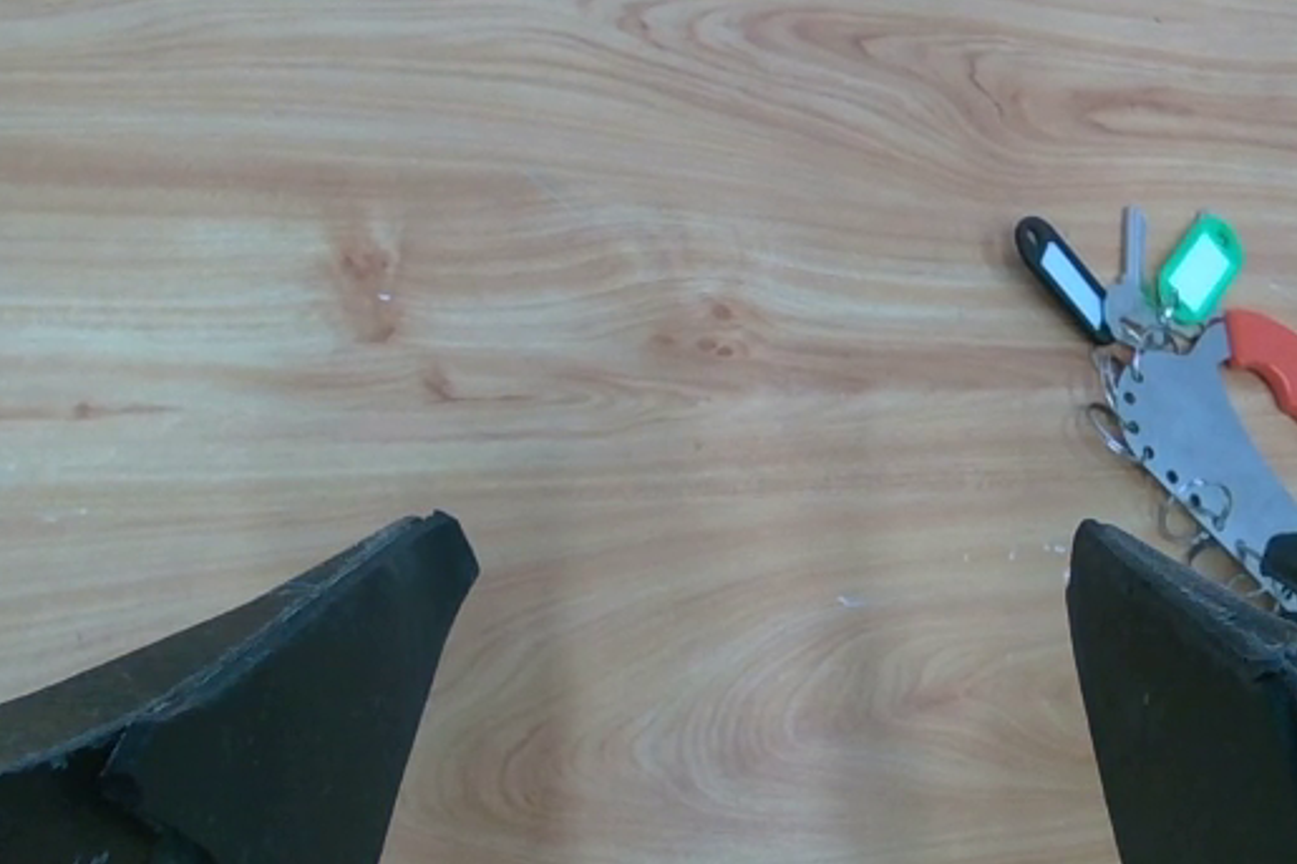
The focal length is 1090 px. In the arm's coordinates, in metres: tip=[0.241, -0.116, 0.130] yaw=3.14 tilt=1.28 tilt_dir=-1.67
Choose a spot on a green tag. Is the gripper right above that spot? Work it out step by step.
Green tag: pixel (1200, 268)
Spot straight below the gripper: (593, 671)
Error right in the image ≈ 0.190 m
Error up in the image ≈ 0.139 m
Image right, in the arm's axes = (cos(yaw), sin(yaw)) = (cos(3.14), sin(3.14)) = (-1.000, 0.002)
Image up, in the arm's axes = (-sin(yaw), cos(yaw)) = (-0.002, -1.000)
Move = error right × image right + error up × image up = 0.190 × (-1.000, 0.002) + 0.139 × (-0.002, -1.000) = (-0.190, -0.139) m
Target = tip + move = (0.241, -0.116) + (-0.190, -0.139) = (0.051, -0.255) m
Length of the move = √((-0.190)² + (-0.139)²) = 0.235 m
Lined up (within 0.02 m)? 0.235 ≥ 0.02, so no
